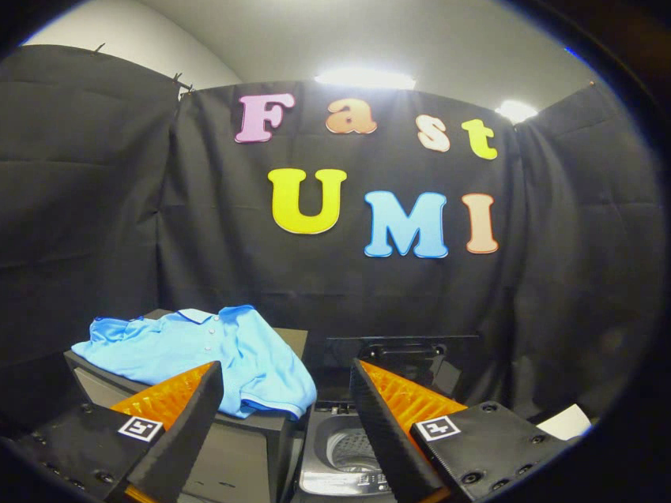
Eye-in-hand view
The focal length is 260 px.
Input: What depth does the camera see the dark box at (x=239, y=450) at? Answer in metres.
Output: around 0.215 metres
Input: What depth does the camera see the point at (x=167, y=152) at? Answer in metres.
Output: around 0.919 metres
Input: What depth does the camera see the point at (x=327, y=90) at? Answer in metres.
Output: around 1.026 metres
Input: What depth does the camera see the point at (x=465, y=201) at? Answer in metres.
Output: around 1.044 metres
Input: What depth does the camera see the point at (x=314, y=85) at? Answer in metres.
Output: around 1.022 metres
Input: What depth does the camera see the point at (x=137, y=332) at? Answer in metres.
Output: around 0.331 metres
